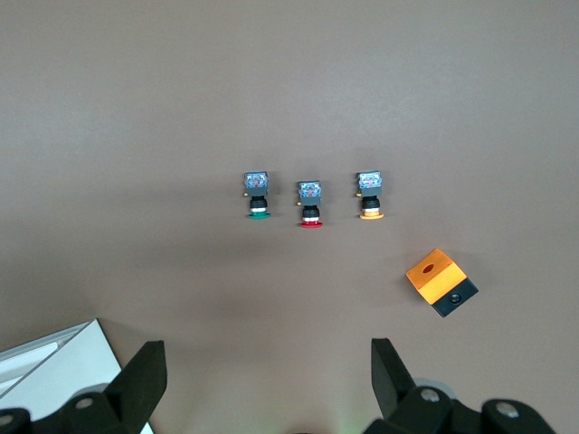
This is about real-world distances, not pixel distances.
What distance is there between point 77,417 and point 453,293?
553 millimetres

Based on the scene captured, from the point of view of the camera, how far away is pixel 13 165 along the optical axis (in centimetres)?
61.8

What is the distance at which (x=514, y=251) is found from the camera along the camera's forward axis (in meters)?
0.605

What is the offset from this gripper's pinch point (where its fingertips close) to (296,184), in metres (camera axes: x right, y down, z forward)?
(0.019, -0.117, 0.437)

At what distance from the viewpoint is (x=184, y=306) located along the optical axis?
0.662 metres

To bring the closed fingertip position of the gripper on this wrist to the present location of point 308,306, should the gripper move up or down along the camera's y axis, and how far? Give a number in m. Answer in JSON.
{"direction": "down", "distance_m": 0.103}

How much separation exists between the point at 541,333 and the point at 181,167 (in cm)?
71.5

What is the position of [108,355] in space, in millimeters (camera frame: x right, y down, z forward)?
(-354, 265, 668)

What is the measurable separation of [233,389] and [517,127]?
70.0 centimetres

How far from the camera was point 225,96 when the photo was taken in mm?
573

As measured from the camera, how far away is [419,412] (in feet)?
0.320

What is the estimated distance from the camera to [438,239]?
0.608 metres

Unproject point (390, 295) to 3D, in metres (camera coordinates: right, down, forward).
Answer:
(0.180, 0.140, 0.636)

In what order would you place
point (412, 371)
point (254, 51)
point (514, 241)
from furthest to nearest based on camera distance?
point (412, 371)
point (514, 241)
point (254, 51)

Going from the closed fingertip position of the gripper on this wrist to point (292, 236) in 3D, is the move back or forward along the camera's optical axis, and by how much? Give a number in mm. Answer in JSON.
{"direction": "forward", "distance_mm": 458}

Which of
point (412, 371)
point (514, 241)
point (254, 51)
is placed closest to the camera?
point (254, 51)

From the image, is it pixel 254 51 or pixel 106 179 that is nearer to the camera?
pixel 254 51

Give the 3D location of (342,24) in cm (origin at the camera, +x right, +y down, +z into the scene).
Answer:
(7.9, -30.0, 53.9)

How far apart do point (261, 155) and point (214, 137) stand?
0.084 m

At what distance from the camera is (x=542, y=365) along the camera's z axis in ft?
2.137

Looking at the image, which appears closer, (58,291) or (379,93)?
(379,93)

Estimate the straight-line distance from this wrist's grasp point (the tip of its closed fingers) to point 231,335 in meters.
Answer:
0.545

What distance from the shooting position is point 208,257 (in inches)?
25.11

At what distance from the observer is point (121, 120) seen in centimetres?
59.1

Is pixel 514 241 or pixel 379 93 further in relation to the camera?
pixel 514 241

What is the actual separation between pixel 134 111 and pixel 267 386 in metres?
0.569

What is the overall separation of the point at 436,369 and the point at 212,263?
471mm
